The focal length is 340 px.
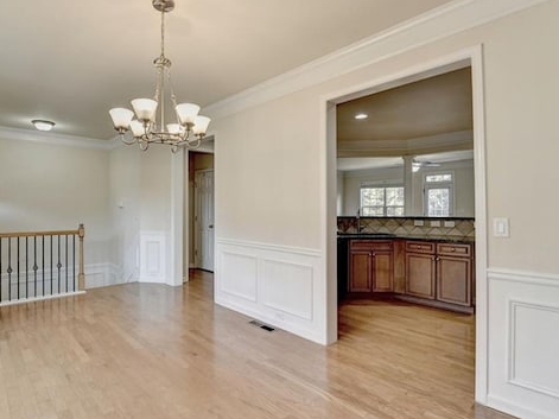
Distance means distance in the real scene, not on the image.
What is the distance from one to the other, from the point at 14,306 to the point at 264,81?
14.1 ft

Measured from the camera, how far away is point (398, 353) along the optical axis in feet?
10.6

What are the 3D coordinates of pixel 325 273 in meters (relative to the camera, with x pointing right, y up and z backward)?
(0.43, -0.62, -3.36)

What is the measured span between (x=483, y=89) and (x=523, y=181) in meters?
0.65

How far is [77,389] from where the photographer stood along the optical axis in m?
2.32

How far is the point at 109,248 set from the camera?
7.00m

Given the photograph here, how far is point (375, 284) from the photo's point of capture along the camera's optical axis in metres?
5.33

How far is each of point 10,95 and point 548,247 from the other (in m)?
5.43

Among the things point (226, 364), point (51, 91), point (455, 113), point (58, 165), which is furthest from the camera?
point (58, 165)

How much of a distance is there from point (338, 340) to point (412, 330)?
925 millimetres

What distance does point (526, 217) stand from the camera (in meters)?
2.27

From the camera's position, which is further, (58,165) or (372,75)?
(58,165)

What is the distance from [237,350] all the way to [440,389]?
5.35 ft

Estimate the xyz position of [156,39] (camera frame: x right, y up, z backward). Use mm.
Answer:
(-1014, 1383, -2728)

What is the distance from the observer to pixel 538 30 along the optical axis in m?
2.24

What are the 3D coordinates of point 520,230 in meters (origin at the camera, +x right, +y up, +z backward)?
(1.48, -0.13, -2.29)

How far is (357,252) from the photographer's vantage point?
536 centimetres

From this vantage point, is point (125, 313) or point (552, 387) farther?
point (125, 313)

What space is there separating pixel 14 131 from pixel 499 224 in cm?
707

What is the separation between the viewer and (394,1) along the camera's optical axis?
7.92 ft

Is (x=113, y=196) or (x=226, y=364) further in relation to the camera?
(x=113, y=196)

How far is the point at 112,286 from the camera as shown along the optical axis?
5436 millimetres

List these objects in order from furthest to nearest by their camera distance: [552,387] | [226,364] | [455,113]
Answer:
[455,113]
[226,364]
[552,387]
